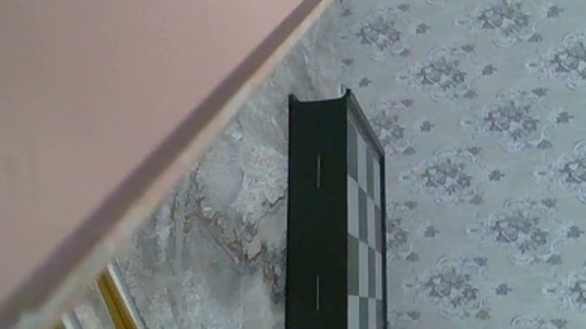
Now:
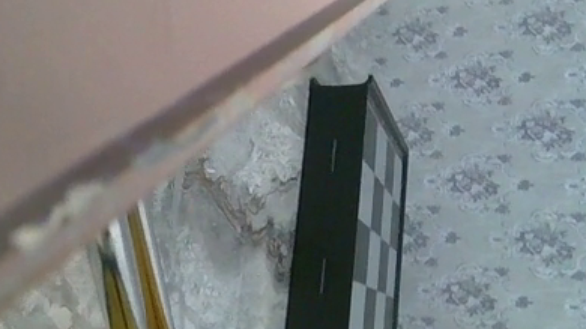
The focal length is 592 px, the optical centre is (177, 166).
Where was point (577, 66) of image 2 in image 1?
[536, 57]
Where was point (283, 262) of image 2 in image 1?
[278, 282]
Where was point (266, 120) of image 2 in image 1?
[253, 146]
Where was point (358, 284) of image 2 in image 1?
[352, 297]
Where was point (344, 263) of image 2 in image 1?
[338, 279]
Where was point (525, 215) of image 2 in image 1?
[498, 205]
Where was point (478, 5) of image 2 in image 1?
[438, 1]
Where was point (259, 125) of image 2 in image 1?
[246, 152]
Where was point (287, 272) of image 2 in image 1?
[282, 291]
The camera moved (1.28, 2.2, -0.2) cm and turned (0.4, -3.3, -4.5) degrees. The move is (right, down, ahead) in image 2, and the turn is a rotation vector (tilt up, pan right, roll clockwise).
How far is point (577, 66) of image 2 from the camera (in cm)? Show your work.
Same point in image 1: (536, 57)
Lens distortion: too large to triangulate
Depth by eye ≈ 59.1 cm
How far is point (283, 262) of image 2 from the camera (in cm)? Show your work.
Same point in image 1: (278, 282)
Lens distortion: small
Without the rotation = (278, 282) rotated by (-0.4, 3.3, 4.5) degrees = (304, 297)
Disparity in y = 297 − 262 = 35 px
Pixels from centre = 297 − 166 = 131 px
Depth = (focal length × move down − pixels from centre × move ahead) ÷ disparity = (592 × 2.2 − 131 × (-0.2)) ÷ 35 = (1302.4 − (-26.2)) ÷ 35 = 1328.6 ÷ 35 = 38.0 cm
